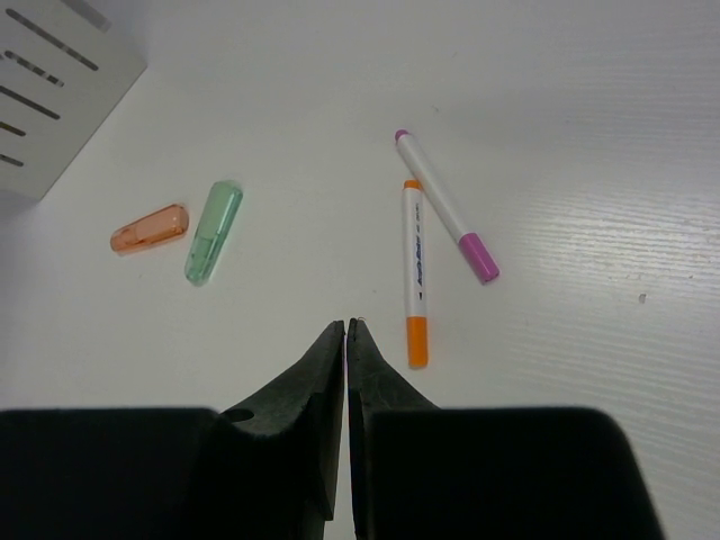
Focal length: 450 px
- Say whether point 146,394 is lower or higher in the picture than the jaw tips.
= lower
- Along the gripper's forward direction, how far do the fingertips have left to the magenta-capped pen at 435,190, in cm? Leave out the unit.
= 14.7
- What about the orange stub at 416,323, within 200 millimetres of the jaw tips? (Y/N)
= Y
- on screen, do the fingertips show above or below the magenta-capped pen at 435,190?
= below
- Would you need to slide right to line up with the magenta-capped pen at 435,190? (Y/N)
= Y
